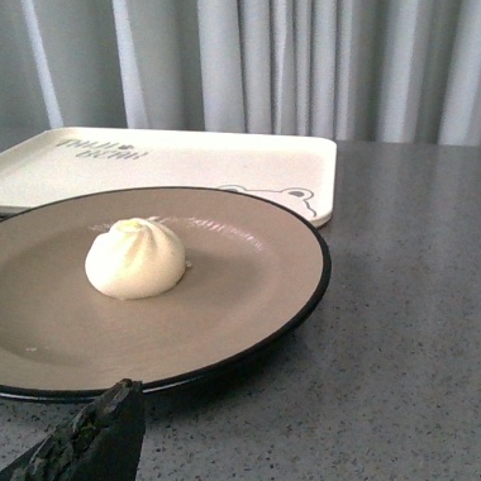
If the camera had to face the plate seen at (17, 341) squarely, which way would it rotate, left or right?
left
If the hand sits mid-frame, which side of it, right or left, has more room to spare because of the bun seen at (137, 257)?
right
To push the plate seen at (17, 341) out of the shot without it ever being centred, should the camera turn left or right?
right
